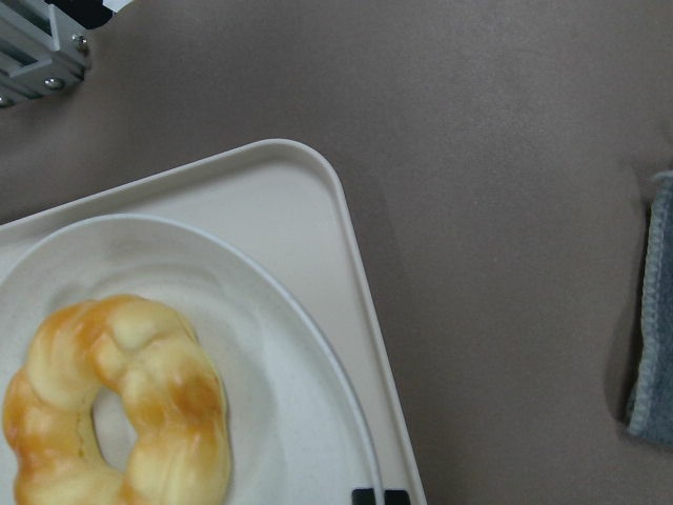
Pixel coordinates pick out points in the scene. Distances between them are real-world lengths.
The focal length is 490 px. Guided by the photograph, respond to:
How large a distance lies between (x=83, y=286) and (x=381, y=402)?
14.4cm

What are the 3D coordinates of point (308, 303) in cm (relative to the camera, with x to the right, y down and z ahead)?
(-1.4, 2.5, 23.5)

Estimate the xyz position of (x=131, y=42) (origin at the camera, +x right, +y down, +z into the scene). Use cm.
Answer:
(-11.5, -11.6, 27.0)

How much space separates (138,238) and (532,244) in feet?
0.56

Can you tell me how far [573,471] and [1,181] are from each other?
0.33m

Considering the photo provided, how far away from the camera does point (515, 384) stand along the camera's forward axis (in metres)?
0.21

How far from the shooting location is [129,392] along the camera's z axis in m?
0.18

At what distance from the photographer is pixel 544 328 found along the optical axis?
0.21 m

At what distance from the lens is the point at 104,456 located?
212 millimetres

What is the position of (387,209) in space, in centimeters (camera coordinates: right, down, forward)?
(2.4, -2.0, 23.3)

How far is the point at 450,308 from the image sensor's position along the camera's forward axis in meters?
0.22

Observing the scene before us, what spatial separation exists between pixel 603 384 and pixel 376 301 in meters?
0.10

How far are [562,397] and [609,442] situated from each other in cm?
2.5

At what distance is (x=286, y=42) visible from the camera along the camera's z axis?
0.25 metres

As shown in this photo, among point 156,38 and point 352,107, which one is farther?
point 156,38

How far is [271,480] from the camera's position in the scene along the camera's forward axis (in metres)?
0.20

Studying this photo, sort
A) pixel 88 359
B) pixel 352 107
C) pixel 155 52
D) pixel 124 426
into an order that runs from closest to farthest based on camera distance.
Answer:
pixel 88 359 → pixel 124 426 → pixel 352 107 → pixel 155 52

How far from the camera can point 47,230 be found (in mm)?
264

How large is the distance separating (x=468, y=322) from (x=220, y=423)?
0.12 meters

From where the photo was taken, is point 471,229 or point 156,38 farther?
point 156,38

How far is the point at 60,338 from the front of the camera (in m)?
0.19

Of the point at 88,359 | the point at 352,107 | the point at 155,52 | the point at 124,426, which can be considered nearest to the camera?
the point at 88,359
